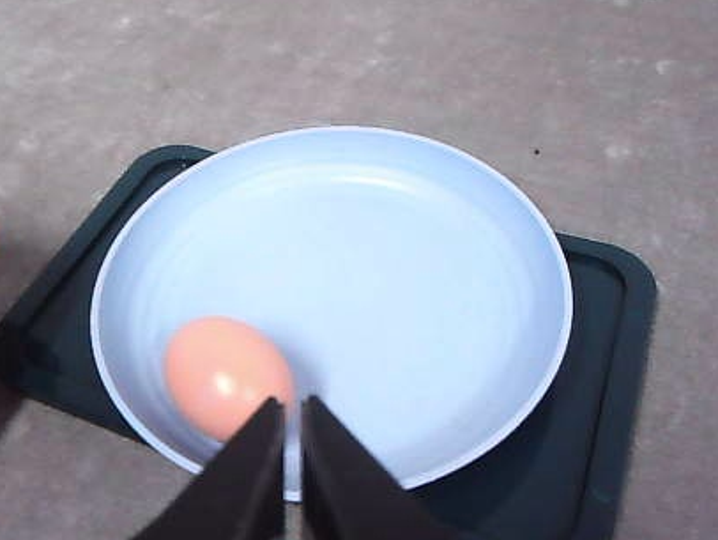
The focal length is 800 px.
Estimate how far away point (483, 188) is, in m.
0.368
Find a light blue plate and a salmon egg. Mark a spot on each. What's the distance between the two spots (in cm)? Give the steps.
Light blue plate: at (402, 273), depth ≈ 36.3 cm
Salmon egg: at (225, 367), depth ≈ 29.6 cm
Gap in the image plane ≈ 8.1 cm
Depth gap = 36.3 − 29.6 = 6.7 cm
Straight-line distance = √(gap in the image plane² + depth gap²) = √(8.1² + 6.7²) = 10.5 cm
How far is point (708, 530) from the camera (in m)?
0.282
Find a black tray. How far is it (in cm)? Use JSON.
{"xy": [534, 505], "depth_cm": 28.9}
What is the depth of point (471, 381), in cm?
31.9
